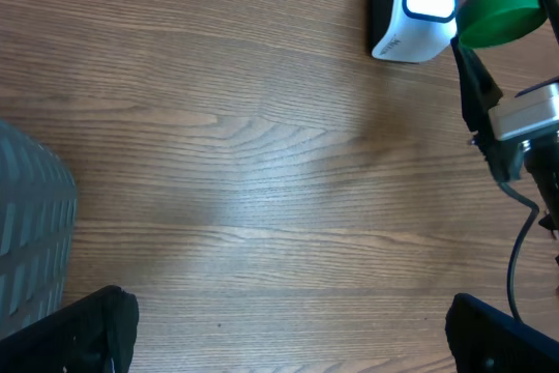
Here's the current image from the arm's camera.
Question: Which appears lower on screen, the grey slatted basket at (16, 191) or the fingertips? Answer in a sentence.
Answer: In the 2D image, the fingertips appear lower than the grey slatted basket at (16, 191).

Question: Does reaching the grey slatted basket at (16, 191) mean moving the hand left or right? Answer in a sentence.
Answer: The answer is left.

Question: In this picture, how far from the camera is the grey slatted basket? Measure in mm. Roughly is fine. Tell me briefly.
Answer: Roughly 175 mm from the viewpoint.

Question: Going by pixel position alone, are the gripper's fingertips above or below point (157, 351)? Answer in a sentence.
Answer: The gripper's fingertips appear above point (157, 351) in the shot.

